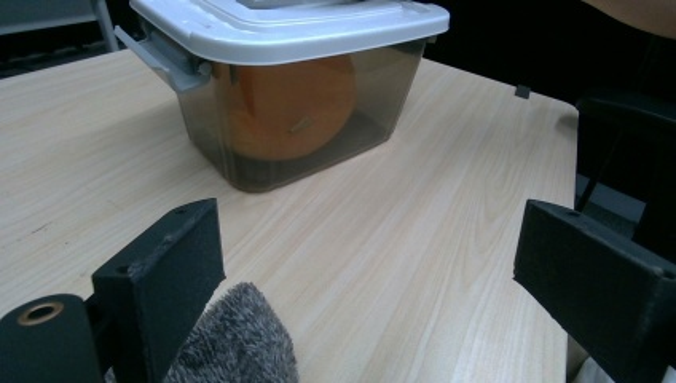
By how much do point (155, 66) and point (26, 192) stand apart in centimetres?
15.9

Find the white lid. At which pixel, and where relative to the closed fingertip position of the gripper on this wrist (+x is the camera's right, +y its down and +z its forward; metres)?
[303,27], offset (-0.032, -0.113, 0.109)

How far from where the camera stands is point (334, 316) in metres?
0.219

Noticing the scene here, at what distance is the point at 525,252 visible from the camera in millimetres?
93

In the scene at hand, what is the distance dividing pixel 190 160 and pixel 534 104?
18.95 inches

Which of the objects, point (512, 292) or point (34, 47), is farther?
point (34, 47)

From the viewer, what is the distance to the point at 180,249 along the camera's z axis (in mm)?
71

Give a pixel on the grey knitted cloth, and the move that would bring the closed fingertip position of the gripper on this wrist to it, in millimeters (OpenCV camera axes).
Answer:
(235, 339), offset (-62, 68, 62)

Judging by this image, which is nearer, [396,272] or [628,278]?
[628,278]

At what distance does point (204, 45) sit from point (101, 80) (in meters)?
0.307

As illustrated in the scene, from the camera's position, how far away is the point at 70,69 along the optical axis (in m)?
0.429

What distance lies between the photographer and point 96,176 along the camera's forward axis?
290 millimetres

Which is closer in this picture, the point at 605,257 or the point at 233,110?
the point at 605,257

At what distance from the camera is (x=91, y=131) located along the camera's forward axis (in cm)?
33.7

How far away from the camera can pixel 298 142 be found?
287 millimetres

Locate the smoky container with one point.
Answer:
(319, 120)

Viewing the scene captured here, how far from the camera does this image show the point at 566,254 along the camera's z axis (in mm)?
78

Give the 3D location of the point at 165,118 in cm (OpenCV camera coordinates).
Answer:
(-18.5, -7.8, 36.8)

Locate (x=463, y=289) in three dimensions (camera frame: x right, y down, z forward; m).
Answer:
(0.089, 0.070, 0.247)

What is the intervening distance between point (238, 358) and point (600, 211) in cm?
157.3
